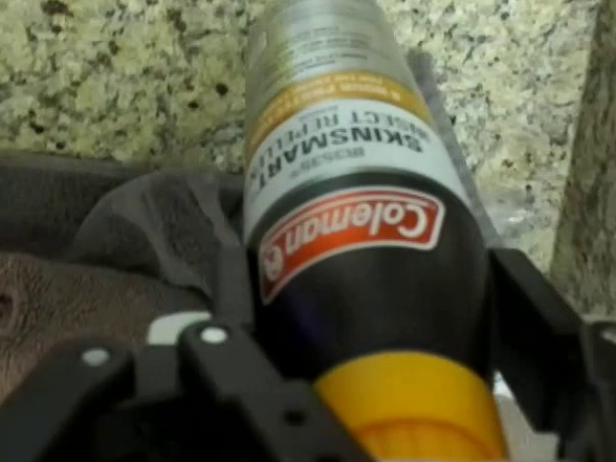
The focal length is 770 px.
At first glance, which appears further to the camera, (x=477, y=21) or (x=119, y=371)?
(x=477, y=21)

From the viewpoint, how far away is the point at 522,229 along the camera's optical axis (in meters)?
0.473

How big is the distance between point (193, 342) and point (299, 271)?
0.027m

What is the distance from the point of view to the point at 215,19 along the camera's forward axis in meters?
0.367

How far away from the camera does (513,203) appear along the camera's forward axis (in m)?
0.464

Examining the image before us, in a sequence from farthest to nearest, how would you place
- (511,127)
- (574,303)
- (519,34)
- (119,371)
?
(574,303)
(511,127)
(519,34)
(119,371)

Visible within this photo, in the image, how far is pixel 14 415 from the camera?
100 millimetres

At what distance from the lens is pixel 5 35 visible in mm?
356

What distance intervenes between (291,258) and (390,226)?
0.062 feet

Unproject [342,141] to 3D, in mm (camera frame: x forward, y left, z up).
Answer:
(160, -7, 19)

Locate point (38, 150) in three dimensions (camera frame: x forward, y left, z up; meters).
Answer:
(0.394, 0.143, 0.043)

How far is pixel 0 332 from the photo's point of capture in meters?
0.326

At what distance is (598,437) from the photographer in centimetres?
10.2

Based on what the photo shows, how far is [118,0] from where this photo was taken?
0.354 meters

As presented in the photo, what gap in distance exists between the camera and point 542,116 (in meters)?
0.431

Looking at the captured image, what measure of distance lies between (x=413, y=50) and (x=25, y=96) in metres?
0.198

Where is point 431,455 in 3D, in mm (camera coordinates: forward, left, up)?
(113, -17, -32)

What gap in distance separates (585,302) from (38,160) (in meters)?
0.316

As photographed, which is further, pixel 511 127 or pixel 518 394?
pixel 511 127

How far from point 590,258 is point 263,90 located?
0.993 ft

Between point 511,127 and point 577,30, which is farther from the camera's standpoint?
point 511,127

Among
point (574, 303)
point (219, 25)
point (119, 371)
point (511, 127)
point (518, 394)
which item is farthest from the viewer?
point (574, 303)

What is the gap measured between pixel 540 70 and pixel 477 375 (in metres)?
0.317
